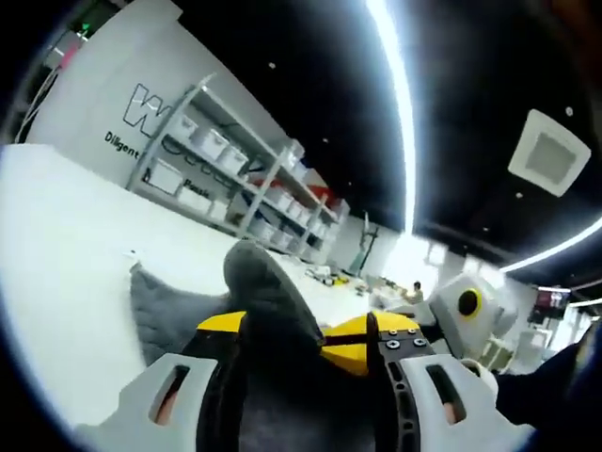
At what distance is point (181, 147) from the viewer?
7.546 feet

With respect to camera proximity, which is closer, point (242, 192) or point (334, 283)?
point (334, 283)

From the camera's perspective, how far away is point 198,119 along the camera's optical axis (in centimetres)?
226.2

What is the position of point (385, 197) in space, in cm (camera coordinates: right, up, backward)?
(203.7, 71.5, -472.2)

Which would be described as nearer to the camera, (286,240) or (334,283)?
(334,283)

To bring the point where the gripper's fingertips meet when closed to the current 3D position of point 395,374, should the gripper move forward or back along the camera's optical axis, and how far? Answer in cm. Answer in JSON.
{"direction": "back", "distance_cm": 6.4}

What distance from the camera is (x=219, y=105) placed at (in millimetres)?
1889

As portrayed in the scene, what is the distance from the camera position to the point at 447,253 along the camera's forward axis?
4.919 m

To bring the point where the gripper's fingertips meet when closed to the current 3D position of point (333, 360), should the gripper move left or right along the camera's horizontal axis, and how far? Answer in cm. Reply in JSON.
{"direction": "right", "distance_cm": 2.4}

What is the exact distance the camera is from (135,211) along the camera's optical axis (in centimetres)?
43.2

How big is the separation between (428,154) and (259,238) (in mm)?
3281

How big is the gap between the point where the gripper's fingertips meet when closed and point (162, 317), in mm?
153

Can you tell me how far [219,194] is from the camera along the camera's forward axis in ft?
10.743

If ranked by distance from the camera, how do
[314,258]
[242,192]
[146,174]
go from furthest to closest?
[314,258], [242,192], [146,174]

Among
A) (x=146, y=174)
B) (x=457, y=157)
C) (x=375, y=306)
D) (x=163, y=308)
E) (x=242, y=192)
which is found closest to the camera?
(x=163, y=308)

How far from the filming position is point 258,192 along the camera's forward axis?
112.99 inches

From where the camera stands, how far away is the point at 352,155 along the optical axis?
3790 mm

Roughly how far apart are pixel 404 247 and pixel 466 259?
7.018ft

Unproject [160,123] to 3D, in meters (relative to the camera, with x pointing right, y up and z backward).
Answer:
(-1.964, 1.387, -1.927)

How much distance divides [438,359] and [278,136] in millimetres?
4241

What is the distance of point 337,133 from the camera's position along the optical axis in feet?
10.892

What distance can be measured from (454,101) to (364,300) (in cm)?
244.0

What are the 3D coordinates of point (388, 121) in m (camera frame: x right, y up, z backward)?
(1.239, 1.532, -2.452)

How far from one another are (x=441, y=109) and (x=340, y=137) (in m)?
1.988

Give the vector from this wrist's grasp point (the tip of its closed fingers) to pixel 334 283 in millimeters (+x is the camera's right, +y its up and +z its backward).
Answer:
(198, -329, -1134)

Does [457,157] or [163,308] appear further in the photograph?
[457,157]

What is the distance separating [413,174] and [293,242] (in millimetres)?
2866
